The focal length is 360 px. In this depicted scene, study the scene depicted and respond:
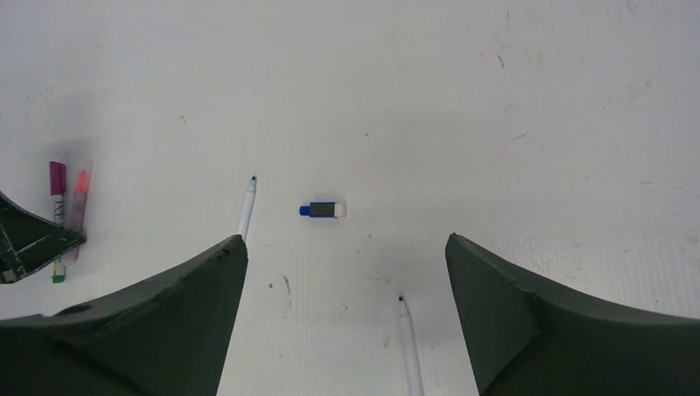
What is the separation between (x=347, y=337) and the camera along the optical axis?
0.979 feet

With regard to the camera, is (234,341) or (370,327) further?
(234,341)

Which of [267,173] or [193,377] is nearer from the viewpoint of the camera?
[193,377]

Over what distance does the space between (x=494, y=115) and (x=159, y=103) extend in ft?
1.147

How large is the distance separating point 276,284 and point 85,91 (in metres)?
0.348

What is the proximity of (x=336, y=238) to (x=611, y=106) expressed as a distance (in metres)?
0.244

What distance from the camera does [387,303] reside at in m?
0.294

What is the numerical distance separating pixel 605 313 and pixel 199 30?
44.9cm

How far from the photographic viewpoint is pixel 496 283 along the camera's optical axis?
9.9 centimetres

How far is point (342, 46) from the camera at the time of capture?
345mm

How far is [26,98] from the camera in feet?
1.498

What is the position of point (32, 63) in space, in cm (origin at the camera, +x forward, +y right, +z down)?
(46.5, -41.9, -18.1)

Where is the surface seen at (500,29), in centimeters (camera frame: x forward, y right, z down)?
(30.7, 13.0, -14.9)

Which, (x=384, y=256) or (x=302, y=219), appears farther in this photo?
(x=302, y=219)

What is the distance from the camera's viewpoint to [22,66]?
0.469 metres

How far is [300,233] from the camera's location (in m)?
0.324

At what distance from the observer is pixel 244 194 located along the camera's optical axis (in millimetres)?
347
